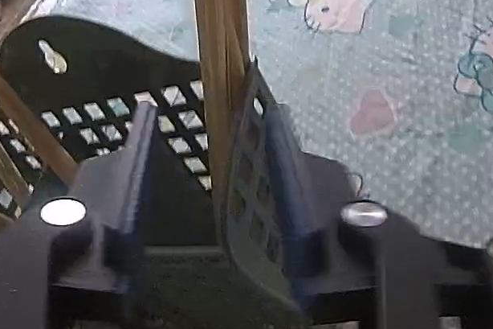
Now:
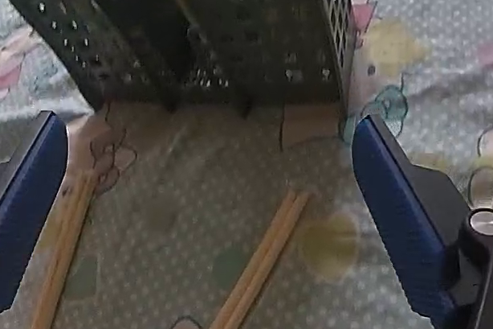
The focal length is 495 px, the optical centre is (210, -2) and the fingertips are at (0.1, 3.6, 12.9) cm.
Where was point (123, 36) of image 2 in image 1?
[68, 288]
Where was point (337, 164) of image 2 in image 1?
out of view
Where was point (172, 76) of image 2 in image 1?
[134, 315]
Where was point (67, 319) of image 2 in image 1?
out of view
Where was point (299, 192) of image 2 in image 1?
out of view
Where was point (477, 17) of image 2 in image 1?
[492, 207]
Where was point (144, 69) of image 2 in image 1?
[100, 310]
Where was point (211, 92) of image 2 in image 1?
out of view
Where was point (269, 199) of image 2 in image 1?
out of view
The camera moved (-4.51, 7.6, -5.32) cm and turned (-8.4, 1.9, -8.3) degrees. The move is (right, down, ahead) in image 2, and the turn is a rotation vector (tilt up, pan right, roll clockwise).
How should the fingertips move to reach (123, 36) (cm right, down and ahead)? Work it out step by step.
Same point in image 1: (68, 288)
Lens distortion: too large to triangulate
Depth by eye ≈ 26.5 cm
Right of the camera = (x - centre x) * depth / focal length = (123 - 210) * 26.5 / 495 = -4.7 cm
Down from the camera = (y - centre y) * depth / focal length = (36 - (-2)) * 26.5 / 495 = 2.0 cm
Offset = (right, down, depth) - fingertips = (-4.7, 2.0, 26.5) - (0.1, 3.6, 12.9) = (-4.8, -1.6, 13.6) cm
Would closing now pinch that exact spot? no
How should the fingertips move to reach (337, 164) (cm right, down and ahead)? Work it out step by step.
Same point in image 1: out of view, so can't triangulate
Depth by eye ≈ 22.8 cm
Right of the camera ≈ 6.3 cm
Down from the camera ≈ 8.2 cm
Offset = (right, down, depth) - fingertips = (6.3, 8.2, 22.8) - (0.1, 3.6, 12.9) = (6.2, 4.6, 9.9) cm
Would closing now pinch that exact spot? no
